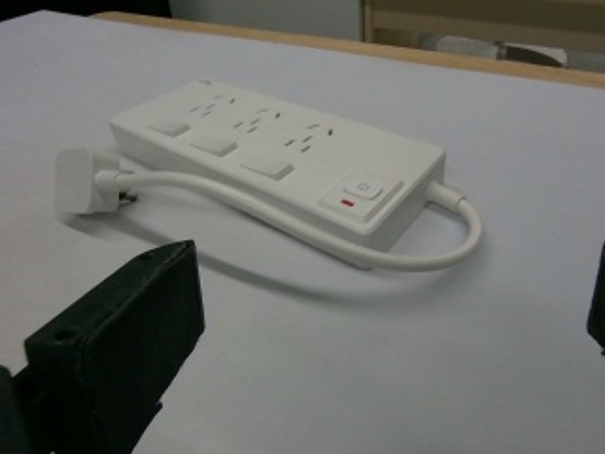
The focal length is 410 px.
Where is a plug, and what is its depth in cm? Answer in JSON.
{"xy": [86, 197], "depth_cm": 21.7}
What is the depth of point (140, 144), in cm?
26.5
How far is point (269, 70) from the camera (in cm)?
39.6
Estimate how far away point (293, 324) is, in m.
0.178
